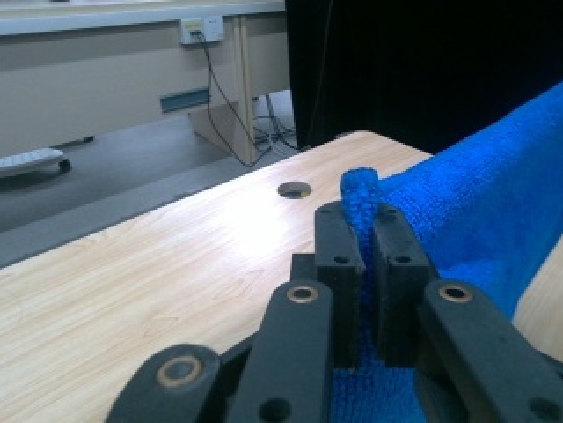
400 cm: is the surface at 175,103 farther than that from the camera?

no

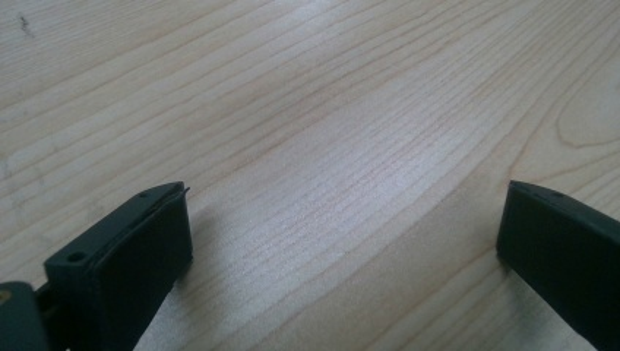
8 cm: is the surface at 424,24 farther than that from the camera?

yes

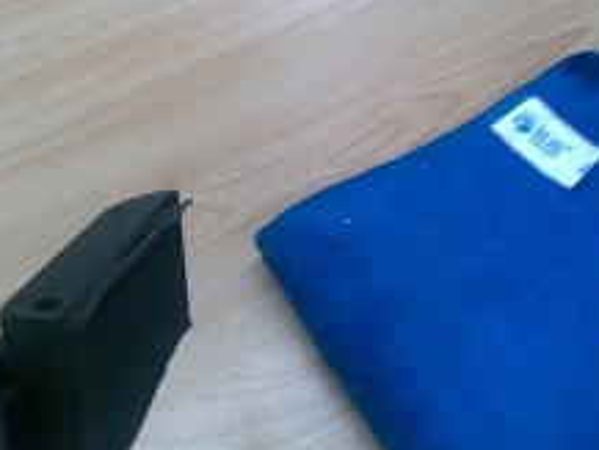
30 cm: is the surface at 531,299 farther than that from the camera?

no

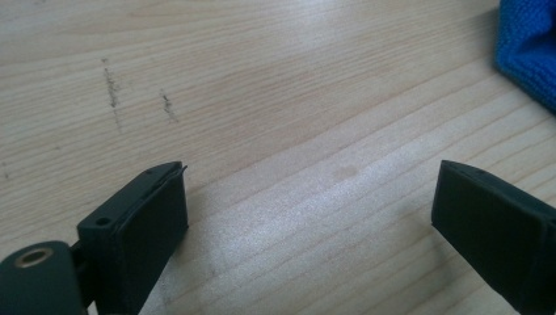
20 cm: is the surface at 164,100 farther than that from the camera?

no

